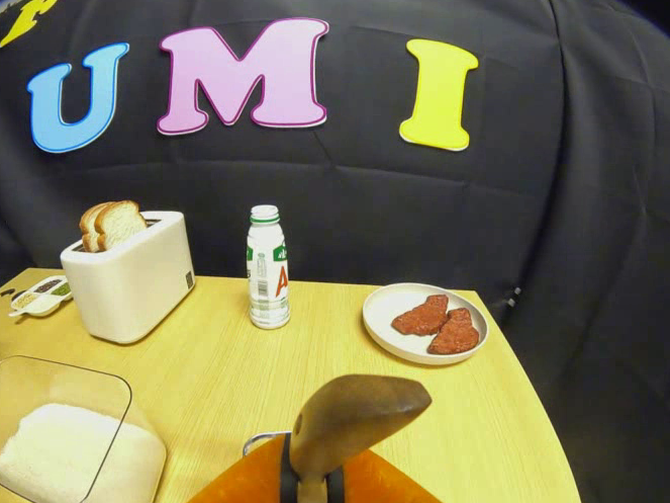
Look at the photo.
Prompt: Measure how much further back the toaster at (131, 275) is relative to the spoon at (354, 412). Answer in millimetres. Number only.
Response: 321

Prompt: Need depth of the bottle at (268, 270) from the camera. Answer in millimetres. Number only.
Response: 438

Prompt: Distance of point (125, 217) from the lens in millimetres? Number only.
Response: 418

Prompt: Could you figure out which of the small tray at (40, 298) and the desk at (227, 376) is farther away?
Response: small tray

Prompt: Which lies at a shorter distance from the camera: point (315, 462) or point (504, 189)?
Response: point (315, 462)

